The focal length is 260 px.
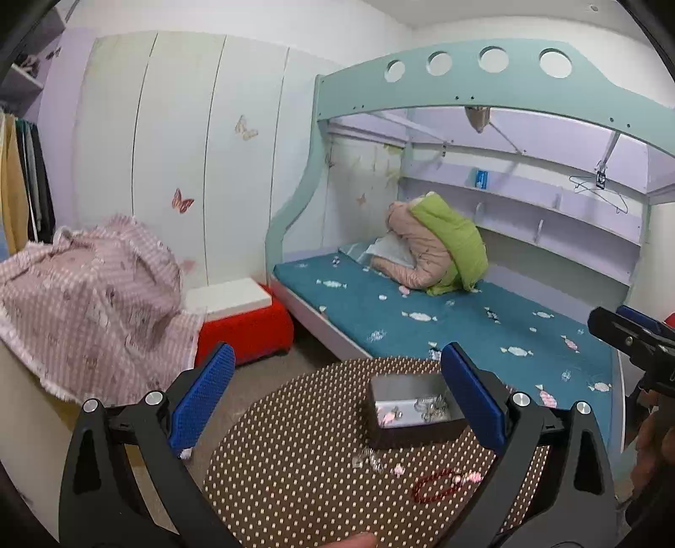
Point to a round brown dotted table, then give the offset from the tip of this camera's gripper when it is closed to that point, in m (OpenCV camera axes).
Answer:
(295, 464), offset (-0.054, 0.216, 0.134)

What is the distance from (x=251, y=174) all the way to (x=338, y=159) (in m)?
0.605

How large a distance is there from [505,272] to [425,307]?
760mm

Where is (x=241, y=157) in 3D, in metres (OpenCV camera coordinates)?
(-0.519, -0.619, 1.235)

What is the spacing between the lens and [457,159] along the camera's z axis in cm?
163.6

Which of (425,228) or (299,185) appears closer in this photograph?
(425,228)

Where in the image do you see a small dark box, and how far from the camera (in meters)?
(411, 411), 0.359 meters

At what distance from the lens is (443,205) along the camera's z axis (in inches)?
56.38

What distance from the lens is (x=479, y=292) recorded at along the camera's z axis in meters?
1.453

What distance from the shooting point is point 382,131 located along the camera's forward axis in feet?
5.527

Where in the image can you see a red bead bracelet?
(443,485)

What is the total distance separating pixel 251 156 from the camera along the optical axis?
4.160 feet

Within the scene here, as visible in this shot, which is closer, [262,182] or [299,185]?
[262,182]

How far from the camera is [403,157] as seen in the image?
1948mm

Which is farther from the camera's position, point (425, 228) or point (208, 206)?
point (425, 228)

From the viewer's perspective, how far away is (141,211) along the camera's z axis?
3.261 ft

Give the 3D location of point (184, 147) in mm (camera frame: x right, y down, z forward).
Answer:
(-765, -623, 1024)

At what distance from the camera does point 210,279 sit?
1.365 meters

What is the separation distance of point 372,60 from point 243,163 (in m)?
0.866

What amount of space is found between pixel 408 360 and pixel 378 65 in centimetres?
122.5
